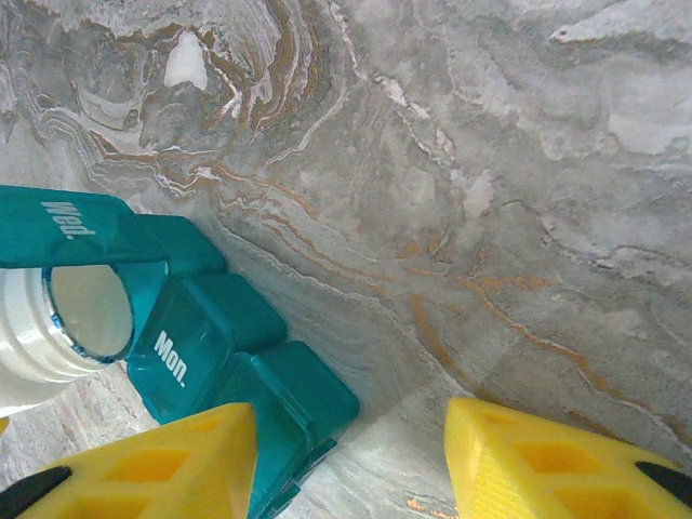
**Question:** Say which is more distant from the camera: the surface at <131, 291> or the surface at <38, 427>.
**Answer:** The surface at <38, 427>

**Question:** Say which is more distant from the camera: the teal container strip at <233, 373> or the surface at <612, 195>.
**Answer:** The teal container strip at <233, 373>

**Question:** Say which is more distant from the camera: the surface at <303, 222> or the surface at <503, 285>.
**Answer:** The surface at <303, 222>

